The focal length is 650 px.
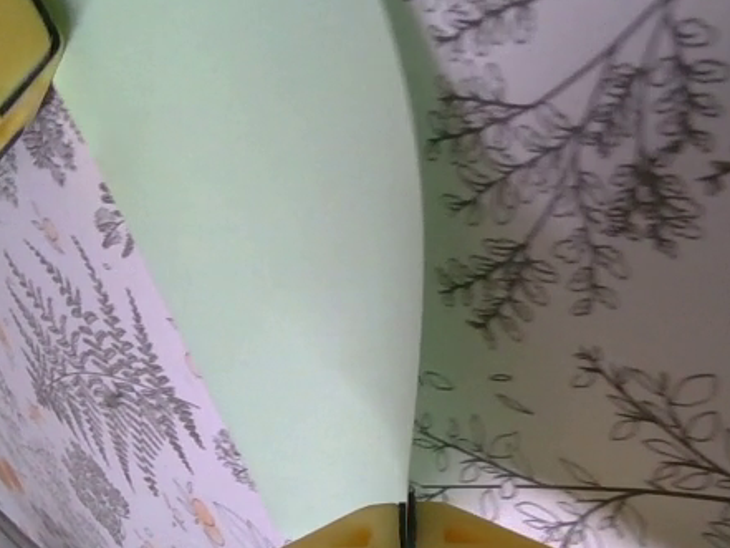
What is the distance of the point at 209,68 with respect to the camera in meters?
0.112

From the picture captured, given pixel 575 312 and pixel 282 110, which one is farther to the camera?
pixel 282 110

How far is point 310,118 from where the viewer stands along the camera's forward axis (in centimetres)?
9.9

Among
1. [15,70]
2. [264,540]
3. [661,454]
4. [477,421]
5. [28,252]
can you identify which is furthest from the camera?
[28,252]

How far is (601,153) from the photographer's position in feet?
0.234

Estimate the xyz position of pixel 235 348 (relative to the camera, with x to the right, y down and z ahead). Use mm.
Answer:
(-29, 17, 146)

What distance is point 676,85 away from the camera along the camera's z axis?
2.49 inches

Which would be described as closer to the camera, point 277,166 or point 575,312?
point 575,312

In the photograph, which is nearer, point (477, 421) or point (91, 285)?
point (477, 421)

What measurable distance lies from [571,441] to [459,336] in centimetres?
2.2

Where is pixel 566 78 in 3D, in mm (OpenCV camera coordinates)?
(22, -22, 71)

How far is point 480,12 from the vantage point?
0.247 ft

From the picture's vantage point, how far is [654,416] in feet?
0.259

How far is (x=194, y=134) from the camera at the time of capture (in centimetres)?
12.3

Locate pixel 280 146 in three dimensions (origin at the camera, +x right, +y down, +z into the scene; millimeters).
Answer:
(-14, -21, 107)

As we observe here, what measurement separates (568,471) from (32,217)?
0.607 feet

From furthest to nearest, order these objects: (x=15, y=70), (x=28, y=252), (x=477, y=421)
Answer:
(x=28, y=252) → (x=15, y=70) → (x=477, y=421)

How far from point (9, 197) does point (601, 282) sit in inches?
8.04

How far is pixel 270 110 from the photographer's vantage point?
105mm

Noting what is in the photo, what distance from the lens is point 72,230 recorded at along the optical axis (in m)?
0.191

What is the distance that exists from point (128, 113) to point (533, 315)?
0.318 feet

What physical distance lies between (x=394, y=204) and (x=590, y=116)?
33mm

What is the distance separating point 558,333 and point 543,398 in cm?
1.1
